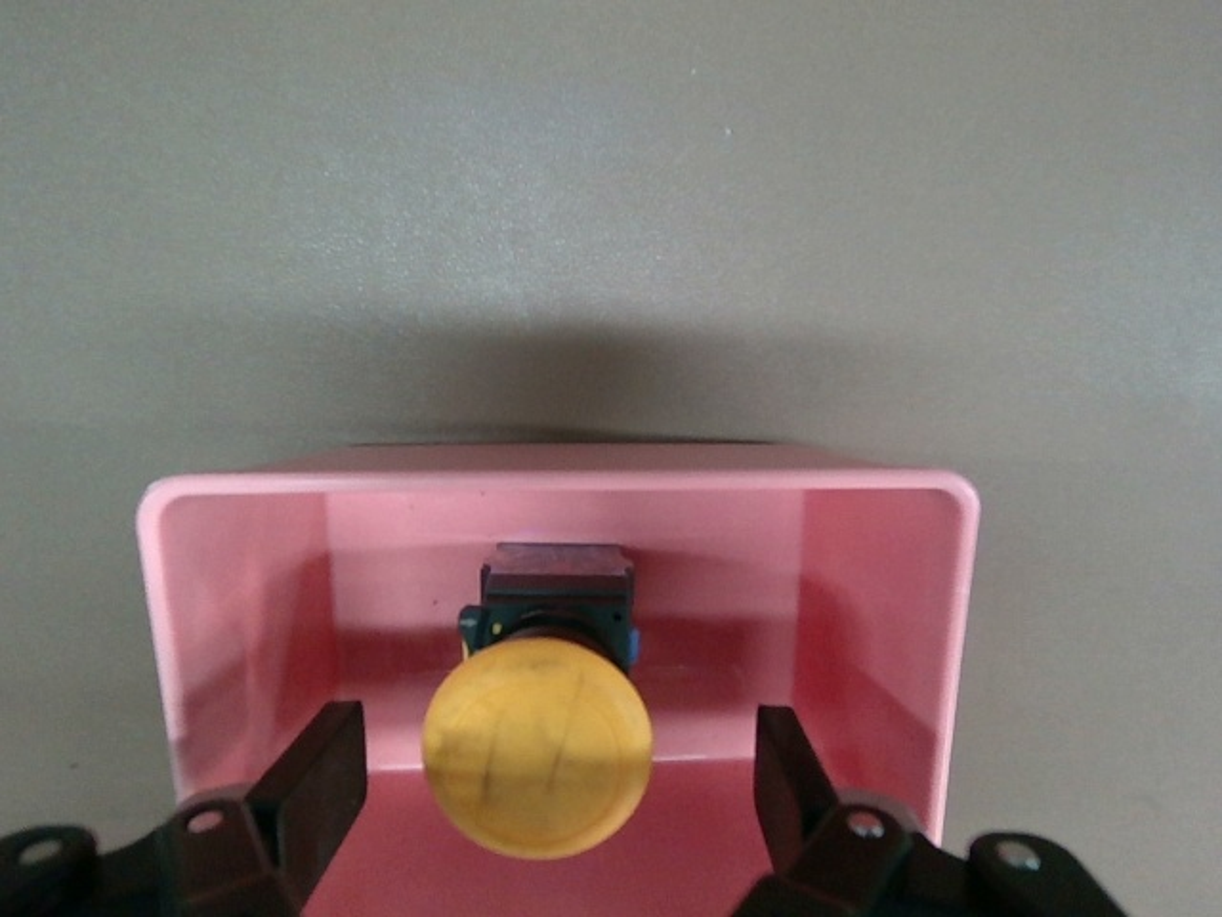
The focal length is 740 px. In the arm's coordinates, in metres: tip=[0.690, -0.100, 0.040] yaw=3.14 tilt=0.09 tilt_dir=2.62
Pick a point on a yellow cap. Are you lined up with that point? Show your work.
Yellow cap: pixel (537, 744)
Going straight down, the gripper lands at: (567, 730)
Error right in the picture ≈ -0.005 m
Error up in the picture ≈ 0.021 m
Picture right, in the arm's axes = (cos(yaw), sin(yaw)) = (cos(3.14), sin(3.14)) = (-1.000, 0.002)
Picture up, in the arm's axes = (-sin(yaw), cos(yaw)) = (-0.002, -1.000)
Move = error right × picture right + error up × picture up = -0.005 × (-1.000, 0.002) + 0.021 × (-0.002, -1.000) = (0.005, -0.021) m
Goal = tip + move = (0.690, -0.100) + (0.005, -0.021) = (0.695, -0.121) m
Length of the move = √(0.005² + (-0.021)²) = 0.022 m
Lined up (within 0.02 m)? 0.022 ≥ 0.02, so no
